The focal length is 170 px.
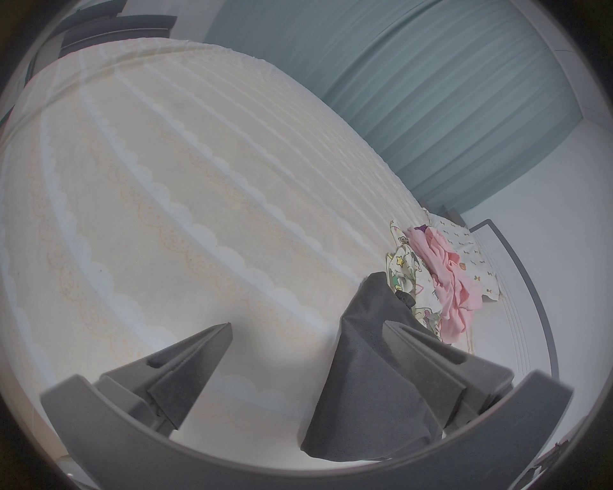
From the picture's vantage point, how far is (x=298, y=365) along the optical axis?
11.5 cm

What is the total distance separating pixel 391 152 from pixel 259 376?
1592 millimetres

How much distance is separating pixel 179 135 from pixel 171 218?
4.70 inches

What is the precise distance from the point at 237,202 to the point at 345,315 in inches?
6.30

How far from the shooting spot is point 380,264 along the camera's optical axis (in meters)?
0.268

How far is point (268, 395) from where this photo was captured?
9.1 centimetres

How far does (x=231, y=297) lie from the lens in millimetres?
112

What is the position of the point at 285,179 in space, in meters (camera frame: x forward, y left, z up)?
(0.216, 0.028, 0.089)

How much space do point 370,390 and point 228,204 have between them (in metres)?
0.217

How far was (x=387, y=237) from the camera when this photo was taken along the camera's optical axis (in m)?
0.348

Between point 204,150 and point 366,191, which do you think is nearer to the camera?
point 204,150

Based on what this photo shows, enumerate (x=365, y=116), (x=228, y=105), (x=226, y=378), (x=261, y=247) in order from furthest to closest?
(x=365, y=116)
(x=228, y=105)
(x=261, y=247)
(x=226, y=378)

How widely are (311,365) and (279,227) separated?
0.134 meters

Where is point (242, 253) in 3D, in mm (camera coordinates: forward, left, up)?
(133, 53, -7)

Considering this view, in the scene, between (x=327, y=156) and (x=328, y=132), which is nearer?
(x=327, y=156)

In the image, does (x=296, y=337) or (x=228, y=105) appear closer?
(x=296, y=337)

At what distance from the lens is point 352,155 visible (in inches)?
19.95

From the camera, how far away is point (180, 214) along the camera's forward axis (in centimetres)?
11.3

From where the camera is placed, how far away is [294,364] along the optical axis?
0.374ft

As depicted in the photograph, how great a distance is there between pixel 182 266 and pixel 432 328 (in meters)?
0.416

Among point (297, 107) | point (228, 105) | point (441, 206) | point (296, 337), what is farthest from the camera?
point (441, 206)

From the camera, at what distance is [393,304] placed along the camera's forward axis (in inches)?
7.31

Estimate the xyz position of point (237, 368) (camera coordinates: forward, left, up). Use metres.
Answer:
(0.090, 0.046, -0.083)
